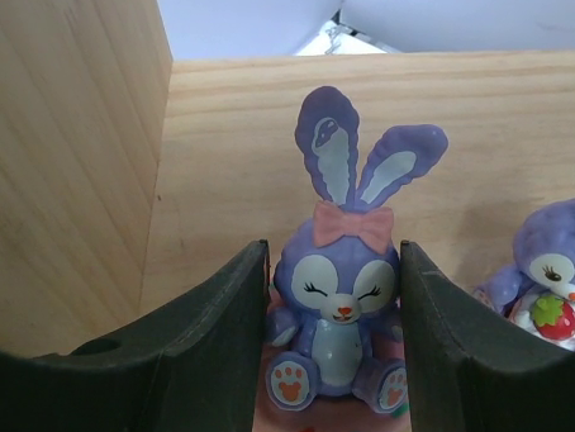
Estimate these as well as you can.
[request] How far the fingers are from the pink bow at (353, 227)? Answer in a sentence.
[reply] It's 0.023 metres.
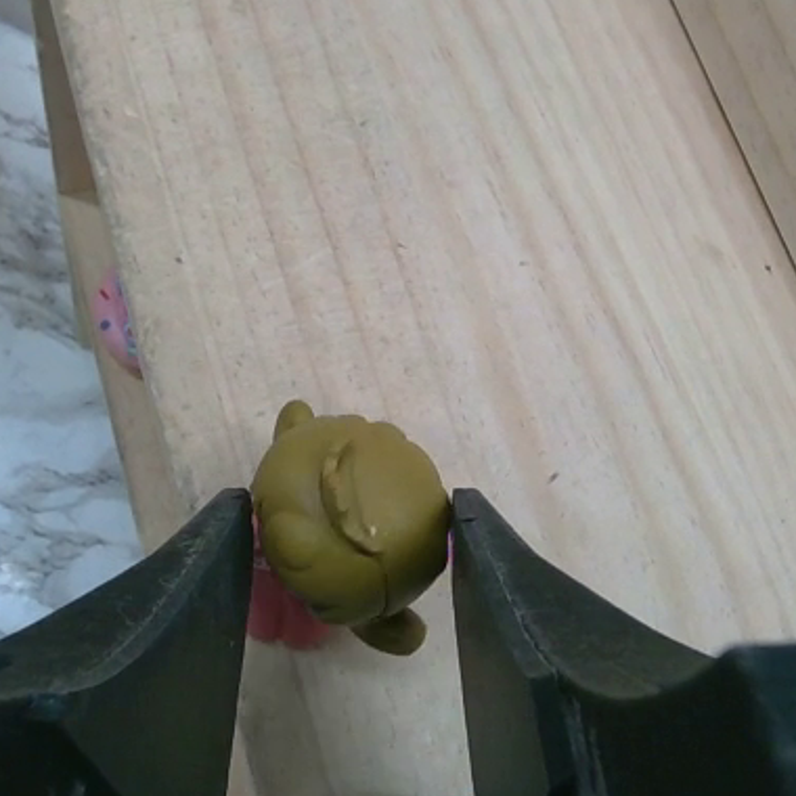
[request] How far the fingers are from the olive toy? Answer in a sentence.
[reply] It's 0.020 metres.
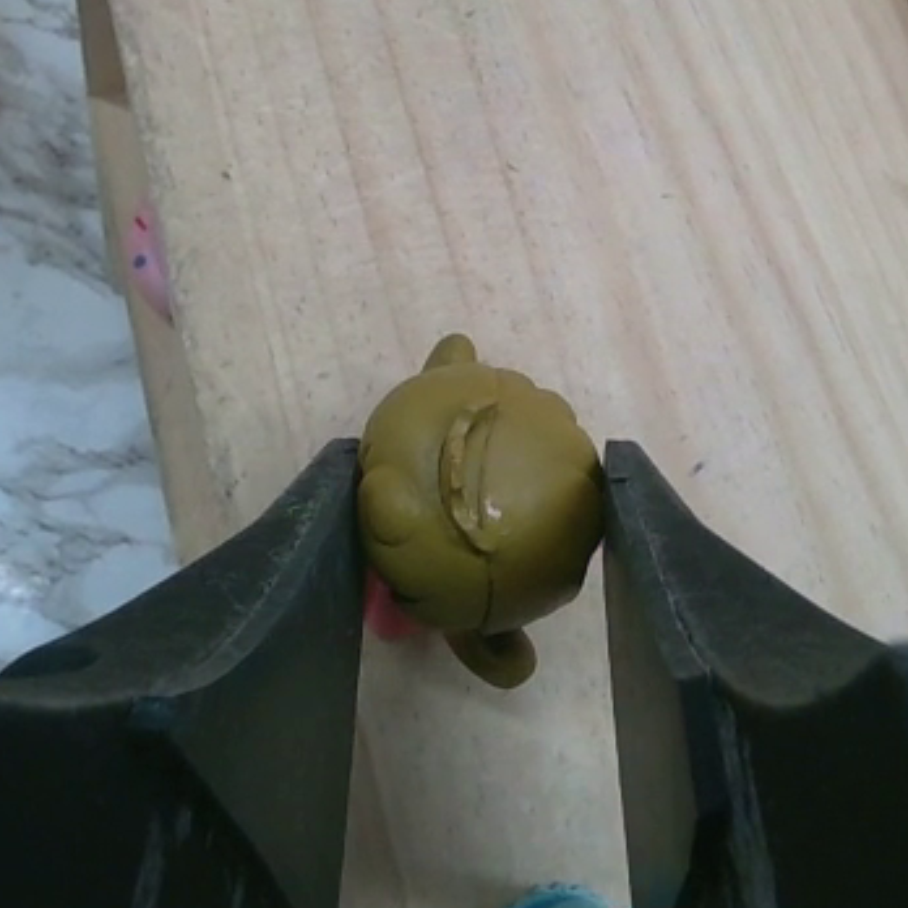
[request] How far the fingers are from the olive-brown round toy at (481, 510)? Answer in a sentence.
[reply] It's 0.022 metres.
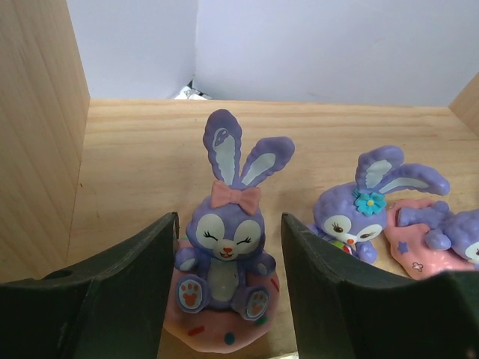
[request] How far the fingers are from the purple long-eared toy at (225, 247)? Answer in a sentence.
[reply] It's 0.027 metres.
